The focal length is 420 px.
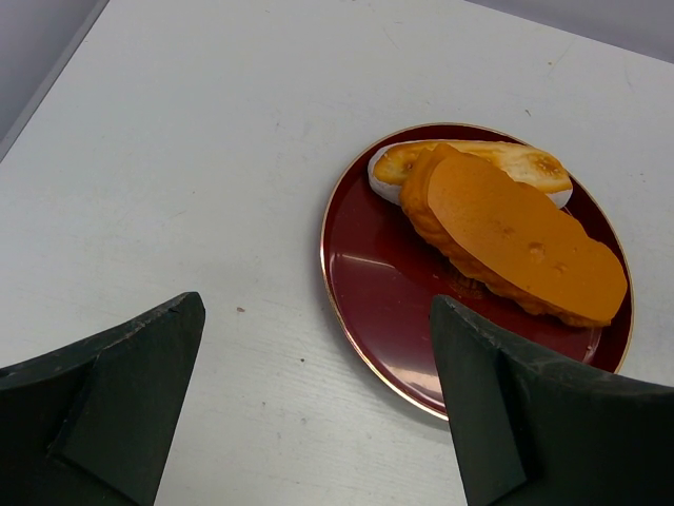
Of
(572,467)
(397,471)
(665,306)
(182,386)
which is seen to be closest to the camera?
(572,467)

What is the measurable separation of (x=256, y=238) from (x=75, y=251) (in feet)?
0.504

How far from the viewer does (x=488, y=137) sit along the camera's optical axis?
436mm

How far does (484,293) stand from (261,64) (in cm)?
34.1

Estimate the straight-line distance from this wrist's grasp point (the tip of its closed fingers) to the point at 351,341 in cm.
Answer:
18.6

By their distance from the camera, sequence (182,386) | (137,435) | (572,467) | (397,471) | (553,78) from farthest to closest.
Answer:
(553,78)
(397,471)
(182,386)
(137,435)
(572,467)

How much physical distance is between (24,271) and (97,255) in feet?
0.185

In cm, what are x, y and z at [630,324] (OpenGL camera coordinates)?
(27.5, -6.1, -37.2)

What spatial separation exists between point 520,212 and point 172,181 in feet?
1.032

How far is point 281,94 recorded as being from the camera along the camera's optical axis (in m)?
0.447

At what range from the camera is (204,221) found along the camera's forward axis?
0.377m

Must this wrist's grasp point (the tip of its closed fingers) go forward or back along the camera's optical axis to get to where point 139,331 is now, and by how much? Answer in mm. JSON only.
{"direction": "back", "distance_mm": 48}

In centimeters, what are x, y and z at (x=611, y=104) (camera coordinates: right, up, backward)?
(36.0, 19.4, -52.1)

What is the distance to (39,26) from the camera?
441 millimetres

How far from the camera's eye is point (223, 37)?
0.466 meters

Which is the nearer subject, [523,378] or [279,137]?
[523,378]

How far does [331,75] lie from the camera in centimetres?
46.8

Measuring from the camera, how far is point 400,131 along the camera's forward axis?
0.412 m

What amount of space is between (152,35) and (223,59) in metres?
0.084

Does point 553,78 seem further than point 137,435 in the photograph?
Yes

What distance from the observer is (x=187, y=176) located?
392mm

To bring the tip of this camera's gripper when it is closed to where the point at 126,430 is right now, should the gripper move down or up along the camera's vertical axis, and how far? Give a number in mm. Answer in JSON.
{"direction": "down", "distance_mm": 23}

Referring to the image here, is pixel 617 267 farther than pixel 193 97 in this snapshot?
No

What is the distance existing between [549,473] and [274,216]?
0.339 m

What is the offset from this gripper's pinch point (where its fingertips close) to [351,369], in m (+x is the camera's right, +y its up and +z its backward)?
(0.024, -0.077, -0.197)

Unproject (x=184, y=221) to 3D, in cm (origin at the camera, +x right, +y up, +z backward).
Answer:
(-13.1, 3.2, -37.4)

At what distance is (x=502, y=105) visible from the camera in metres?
0.491
